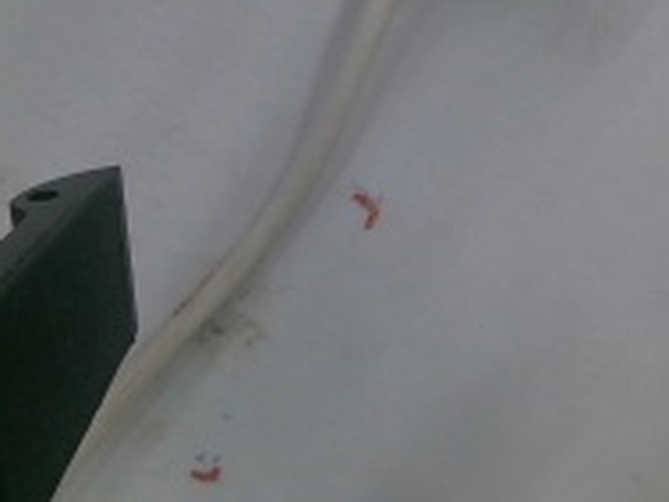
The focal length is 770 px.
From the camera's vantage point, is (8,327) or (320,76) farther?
(320,76)

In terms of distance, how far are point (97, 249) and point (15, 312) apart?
2.3cm

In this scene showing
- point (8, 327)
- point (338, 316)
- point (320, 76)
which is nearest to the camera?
point (8, 327)

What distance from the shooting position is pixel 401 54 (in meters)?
0.21

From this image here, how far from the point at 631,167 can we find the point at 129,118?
0.14m

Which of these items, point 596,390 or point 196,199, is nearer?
point 196,199

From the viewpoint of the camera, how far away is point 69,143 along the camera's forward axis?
209 millimetres

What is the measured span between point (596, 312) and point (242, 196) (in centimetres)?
11.1

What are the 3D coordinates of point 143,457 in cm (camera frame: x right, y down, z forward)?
(-5.8, 6.2, 23.8)

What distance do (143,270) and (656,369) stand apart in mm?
158

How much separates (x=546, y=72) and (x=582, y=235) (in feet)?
0.16

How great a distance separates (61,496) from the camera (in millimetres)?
240

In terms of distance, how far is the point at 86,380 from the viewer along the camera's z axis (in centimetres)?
9.6

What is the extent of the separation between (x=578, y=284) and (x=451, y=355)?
0.04m

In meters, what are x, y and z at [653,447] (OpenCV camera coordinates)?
(0.101, 0.062, 0.245)

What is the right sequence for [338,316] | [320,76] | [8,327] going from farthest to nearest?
[338,316]
[320,76]
[8,327]

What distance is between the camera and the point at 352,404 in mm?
236

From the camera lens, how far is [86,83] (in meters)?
0.20

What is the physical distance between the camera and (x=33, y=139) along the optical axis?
0.21m

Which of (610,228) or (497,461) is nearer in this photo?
(610,228)

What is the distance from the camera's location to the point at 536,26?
0.672 feet

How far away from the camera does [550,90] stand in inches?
8.28

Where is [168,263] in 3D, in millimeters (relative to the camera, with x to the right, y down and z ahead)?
(-47, 3, 220)
